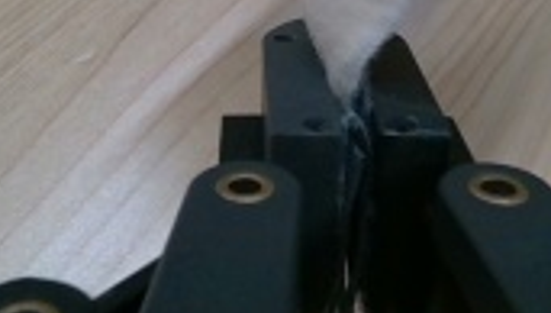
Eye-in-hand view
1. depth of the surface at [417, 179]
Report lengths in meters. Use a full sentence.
The range from the camera to the surface at [417, 179] is 0.085 meters.
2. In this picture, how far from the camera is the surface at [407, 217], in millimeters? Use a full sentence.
The z-distance from the camera to the surface at [407, 217] is 86 millimeters.
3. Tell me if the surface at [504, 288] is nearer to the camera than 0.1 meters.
yes
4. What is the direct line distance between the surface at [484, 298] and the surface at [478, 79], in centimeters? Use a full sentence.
As the crow flies, the surface at [484, 298] to the surface at [478, 79] is 13.2 centimeters.
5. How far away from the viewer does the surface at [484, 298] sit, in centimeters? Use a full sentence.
The z-distance from the camera to the surface at [484, 298] is 6.6 centimeters.
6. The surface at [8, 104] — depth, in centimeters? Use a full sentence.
The surface at [8, 104] sits 15.7 centimeters from the camera.
